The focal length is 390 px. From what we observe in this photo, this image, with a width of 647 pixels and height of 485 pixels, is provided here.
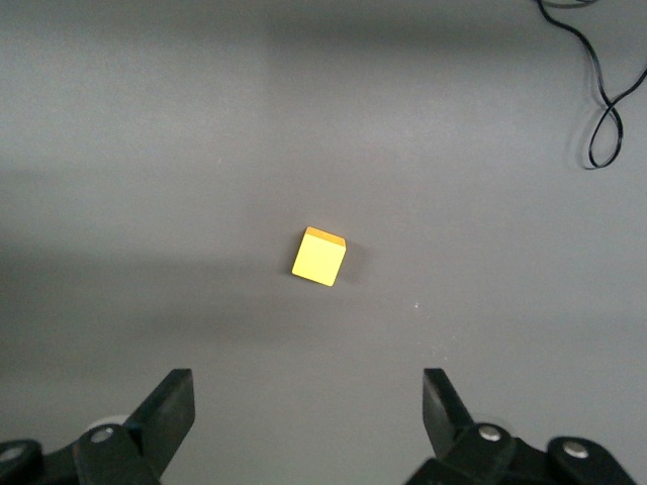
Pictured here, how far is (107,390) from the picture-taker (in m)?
0.544

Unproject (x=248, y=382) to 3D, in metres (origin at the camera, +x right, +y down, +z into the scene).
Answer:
(-0.108, 0.192, 0.541)

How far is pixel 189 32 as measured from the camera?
449 millimetres

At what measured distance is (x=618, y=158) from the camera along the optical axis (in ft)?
1.567

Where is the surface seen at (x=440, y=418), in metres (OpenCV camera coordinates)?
(0.036, 0.056, 0.124)

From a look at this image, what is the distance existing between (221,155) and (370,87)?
196mm

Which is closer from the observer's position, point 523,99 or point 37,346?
point 523,99

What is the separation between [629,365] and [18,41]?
0.878m

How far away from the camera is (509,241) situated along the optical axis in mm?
500

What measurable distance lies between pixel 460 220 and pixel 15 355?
2.048ft

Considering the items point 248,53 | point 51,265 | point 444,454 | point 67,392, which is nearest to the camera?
point 444,454

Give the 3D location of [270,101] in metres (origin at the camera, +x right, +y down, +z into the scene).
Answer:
(-0.067, -0.170, 0.465)

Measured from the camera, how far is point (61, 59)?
455mm

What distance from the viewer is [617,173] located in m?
0.482

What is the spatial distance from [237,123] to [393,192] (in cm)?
20.8

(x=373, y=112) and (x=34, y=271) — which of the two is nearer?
(x=373, y=112)

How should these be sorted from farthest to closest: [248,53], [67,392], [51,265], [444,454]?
[67,392]
[51,265]
[248,53]
[444,454]

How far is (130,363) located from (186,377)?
0.462 meters

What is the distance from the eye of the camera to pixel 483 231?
497 millimetres

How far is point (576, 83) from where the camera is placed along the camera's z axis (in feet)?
1.509

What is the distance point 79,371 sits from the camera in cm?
53.7

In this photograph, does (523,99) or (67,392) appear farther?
(67,392)

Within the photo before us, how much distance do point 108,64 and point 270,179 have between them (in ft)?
0.757
